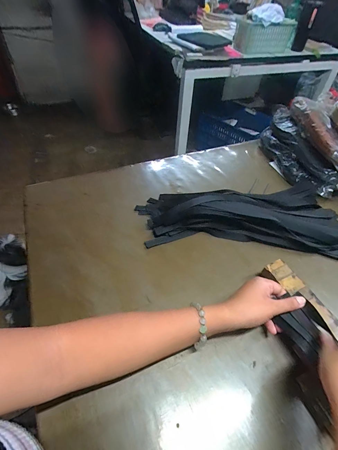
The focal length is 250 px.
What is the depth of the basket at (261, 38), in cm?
132.2
